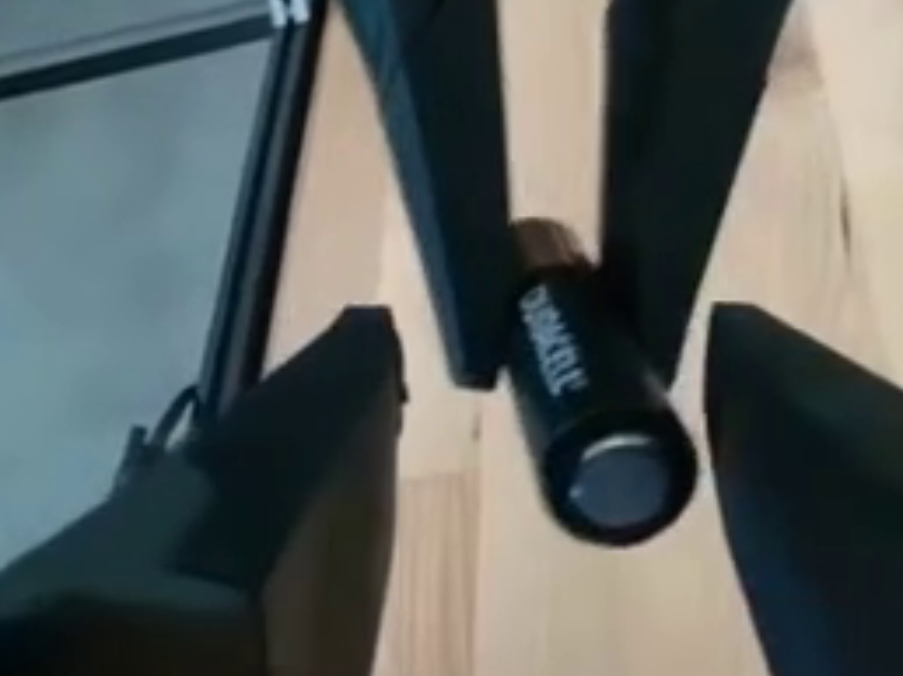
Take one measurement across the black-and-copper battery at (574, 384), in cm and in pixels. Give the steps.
Actual span ~ 1.2 cm
Endpoints: (520, 412), (639, 352)
Span in the image = sqrt((639 - 520)**2 + (412 - 352)**2) = 133 px
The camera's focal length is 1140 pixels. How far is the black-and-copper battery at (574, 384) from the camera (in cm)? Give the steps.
Depth = focal length * actual span / span in the image = 1140 * 1.2 / 133 = 10.3 cm
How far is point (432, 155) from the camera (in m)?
0.118
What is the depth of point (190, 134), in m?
0.616
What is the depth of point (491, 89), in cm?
11.9
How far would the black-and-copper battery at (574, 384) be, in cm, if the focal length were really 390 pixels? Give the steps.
Depth = focal length * actual span / span in the image = 390 * 1.2 / 133 = 3.5 cm
